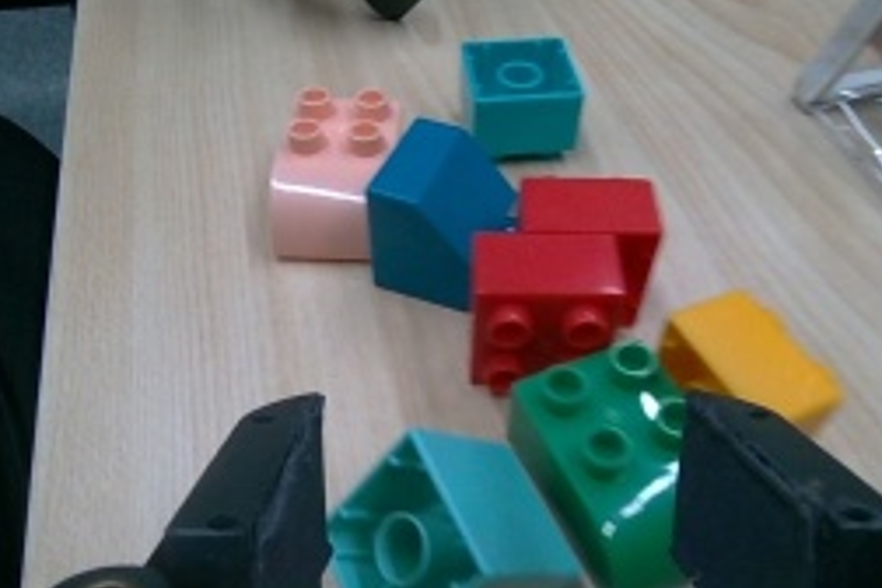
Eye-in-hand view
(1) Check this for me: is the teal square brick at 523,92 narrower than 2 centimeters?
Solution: no
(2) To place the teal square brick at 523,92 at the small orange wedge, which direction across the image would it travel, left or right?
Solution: right
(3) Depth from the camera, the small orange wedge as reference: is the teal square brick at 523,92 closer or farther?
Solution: farther
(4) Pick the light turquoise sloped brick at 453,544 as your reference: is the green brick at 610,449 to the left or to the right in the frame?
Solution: right
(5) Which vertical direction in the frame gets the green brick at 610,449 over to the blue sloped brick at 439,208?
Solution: up
